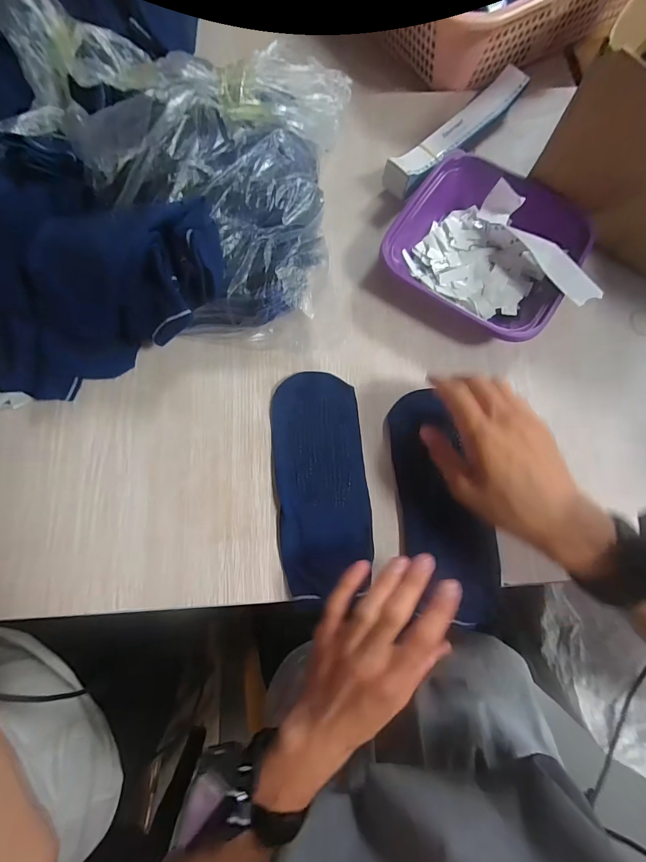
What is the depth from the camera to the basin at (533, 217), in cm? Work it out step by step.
Edges: (405, 203), (563, 298)
Real size across the view ≈ 19.7 cm
Size in the image = √((563 - 405)² + (298 - 203)²) = 184 px
Focal length ≈ 380 px
Distance = focal length · real size / size in the image = 380 · 19.7 / 184 = 40.7 cm
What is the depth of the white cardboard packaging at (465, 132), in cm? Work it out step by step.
Edges: (384, 188), (527, 75)
Real size across the view ≈ 21.7 cm
Size in the image = √((527 - 384)² + (188 - 75)²) = 182 px
Distance = focal length · real size / size in the image = 380 · 21.7 / 182 = 45.3 cm
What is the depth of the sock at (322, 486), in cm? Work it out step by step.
Edges: (303, 371), (326, 599)
Real size across the view ≈ 21.7 cm
Size in the image = √((326 - 303)² + (599 - 371)²) = 229 px
Distance = focal length · real size / size in the image = 380 · 21.7 / 229 = 36.0 cm
